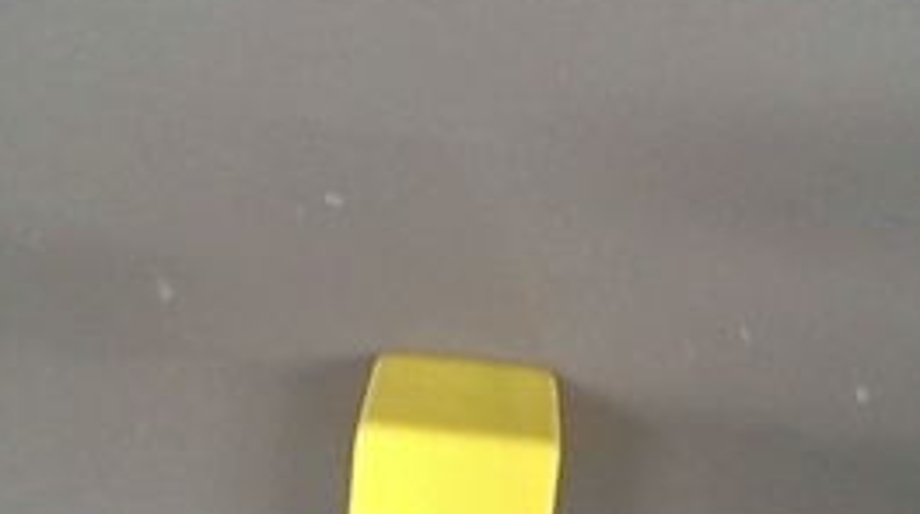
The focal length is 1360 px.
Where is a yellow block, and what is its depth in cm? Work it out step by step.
Location: (453, 480)
Edges: (354, 478), (553, 497)
Size in the image = √((553 - 354)² + (497 - 478)²) = 200 px
Real size ≈ 4.8 cm
Depth = focal length × real size / size in the image = 1360 × 4.8 / 200 = 32.6 cm
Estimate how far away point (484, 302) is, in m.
0.366
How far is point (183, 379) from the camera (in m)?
0.376
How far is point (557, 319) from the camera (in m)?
0.367
